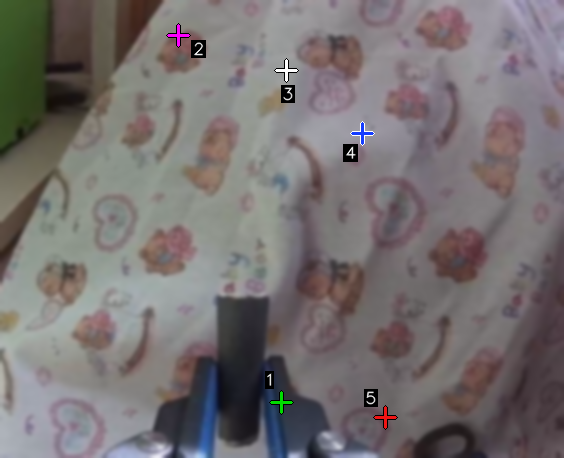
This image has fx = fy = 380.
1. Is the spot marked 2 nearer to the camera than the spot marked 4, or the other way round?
The spot marked 4.
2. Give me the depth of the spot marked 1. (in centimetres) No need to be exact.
9 cm.
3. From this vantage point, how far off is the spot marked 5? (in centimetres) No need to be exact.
21 cm.
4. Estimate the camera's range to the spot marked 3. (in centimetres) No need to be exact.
21 cm.
